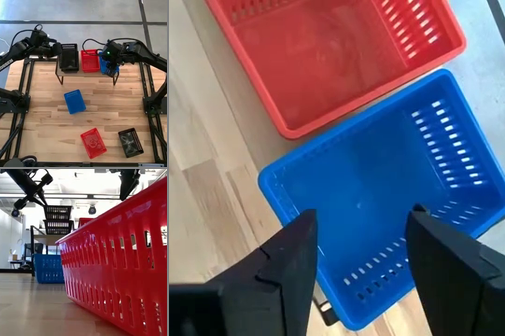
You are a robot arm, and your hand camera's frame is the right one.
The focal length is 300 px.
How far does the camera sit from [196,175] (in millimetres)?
354

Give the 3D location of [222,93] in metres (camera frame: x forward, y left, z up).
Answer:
(0.369, 0.140, 0.092)

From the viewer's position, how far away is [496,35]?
1463mm

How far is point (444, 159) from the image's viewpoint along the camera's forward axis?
25.9 centimetres

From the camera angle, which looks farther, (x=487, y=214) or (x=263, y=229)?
(x=263, y=229)

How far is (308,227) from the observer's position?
87 millimetres

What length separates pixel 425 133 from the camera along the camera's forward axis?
263 mm

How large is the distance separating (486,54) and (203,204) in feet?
4.93

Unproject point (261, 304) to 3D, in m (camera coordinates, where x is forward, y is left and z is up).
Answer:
(0.045, 0.011, -0.020)

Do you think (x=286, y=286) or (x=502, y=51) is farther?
(x=502, y=51)

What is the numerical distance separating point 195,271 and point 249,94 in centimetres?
22.1

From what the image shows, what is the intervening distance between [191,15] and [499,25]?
1566 mm

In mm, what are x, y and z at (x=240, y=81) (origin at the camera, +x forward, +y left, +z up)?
(376, 121, 108)

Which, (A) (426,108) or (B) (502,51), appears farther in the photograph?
(B) (502,51)

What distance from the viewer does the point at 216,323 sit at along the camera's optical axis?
0.115 feet

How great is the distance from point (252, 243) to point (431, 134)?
9.76 inches

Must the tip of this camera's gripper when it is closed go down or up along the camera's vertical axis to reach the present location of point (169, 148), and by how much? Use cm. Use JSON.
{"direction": "up", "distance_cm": 4.2}

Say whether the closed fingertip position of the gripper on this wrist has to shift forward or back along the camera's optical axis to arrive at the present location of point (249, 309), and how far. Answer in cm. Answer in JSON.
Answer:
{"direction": "back", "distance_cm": 6.9}

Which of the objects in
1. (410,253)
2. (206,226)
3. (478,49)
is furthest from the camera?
(478,49)

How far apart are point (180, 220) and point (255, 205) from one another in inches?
3.38

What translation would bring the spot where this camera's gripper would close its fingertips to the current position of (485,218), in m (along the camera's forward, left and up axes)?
(0.114, -0.100, -0.018)

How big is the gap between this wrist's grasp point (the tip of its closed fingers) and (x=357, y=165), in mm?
152

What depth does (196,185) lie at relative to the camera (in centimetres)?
35.4

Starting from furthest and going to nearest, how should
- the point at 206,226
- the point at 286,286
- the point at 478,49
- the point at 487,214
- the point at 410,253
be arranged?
the point at 478,49 > the point at 206,226 > the point at 487,214 > the point at 410,253 > the point at 286,286

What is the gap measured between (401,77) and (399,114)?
5.8 cm

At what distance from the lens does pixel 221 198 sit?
1.187ft

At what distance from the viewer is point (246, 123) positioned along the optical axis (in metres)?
0.38
